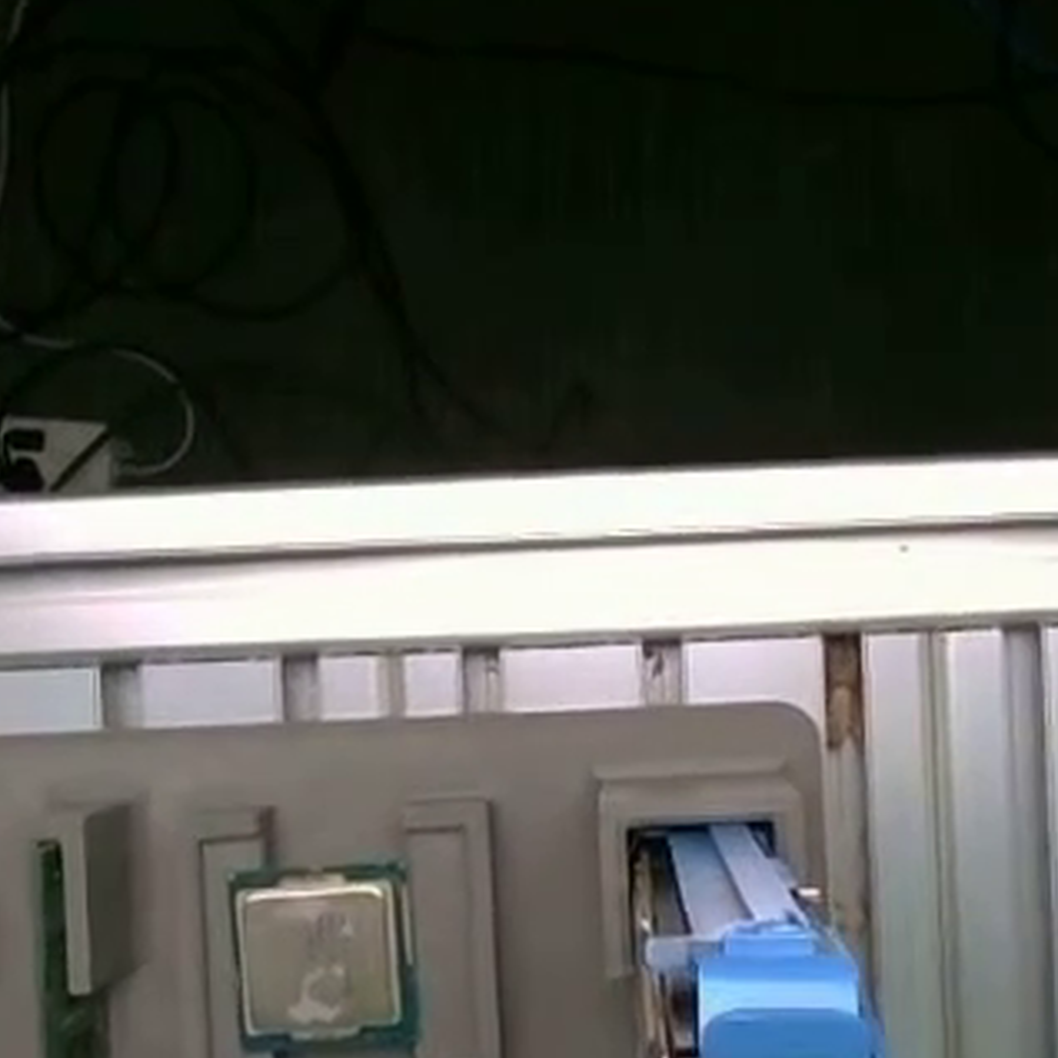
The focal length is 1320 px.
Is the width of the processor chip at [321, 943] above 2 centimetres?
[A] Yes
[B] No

[A] Yes

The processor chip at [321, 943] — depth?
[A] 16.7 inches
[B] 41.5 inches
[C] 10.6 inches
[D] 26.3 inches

[C] 10.6 inches

